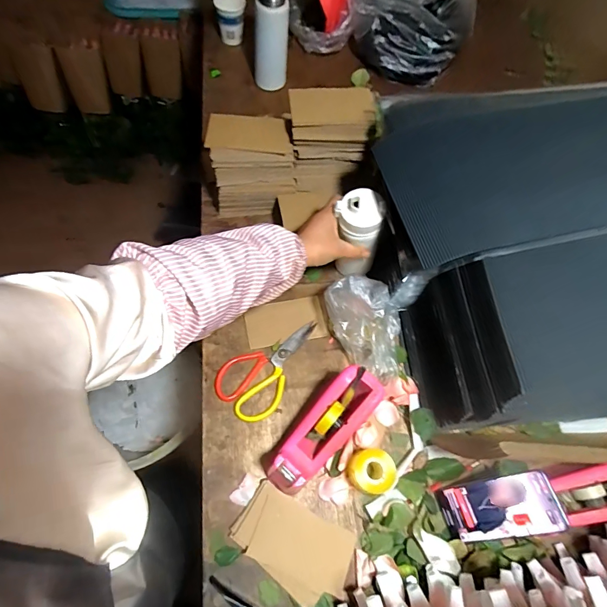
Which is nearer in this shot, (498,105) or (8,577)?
(8,577)

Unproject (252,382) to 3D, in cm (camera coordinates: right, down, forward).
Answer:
(-8.6, 13.2, 63.1)

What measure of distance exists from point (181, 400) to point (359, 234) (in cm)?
97.8

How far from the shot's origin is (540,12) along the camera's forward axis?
107.7 centimetres

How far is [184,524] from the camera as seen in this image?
2.897 feet

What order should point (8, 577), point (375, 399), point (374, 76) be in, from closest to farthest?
point (8, 577) < point (375, 399) < point (374, 76)

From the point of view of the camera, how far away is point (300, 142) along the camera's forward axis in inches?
25.54

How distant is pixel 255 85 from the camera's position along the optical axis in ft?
2.94

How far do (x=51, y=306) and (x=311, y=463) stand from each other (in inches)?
15.53

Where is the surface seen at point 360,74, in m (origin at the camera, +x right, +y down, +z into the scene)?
(0.135, -0.551, 0.945)

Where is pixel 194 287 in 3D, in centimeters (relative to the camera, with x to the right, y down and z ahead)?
(-11.5, -1.6, 39.7)

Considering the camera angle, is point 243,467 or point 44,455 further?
point 243,467

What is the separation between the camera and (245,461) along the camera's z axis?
1.921ft

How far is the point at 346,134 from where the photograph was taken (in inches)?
25.46

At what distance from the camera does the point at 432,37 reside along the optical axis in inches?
36.10

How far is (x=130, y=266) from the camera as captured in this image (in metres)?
0.35

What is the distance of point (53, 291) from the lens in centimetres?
28.4

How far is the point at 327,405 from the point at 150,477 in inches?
25.40

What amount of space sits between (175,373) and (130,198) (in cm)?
93.4

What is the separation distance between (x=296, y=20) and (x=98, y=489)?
1.05 meters

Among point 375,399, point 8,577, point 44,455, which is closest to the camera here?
point 8,577

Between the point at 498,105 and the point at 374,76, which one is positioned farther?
the point at 374,76

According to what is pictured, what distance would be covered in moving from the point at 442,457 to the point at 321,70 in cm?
98.2
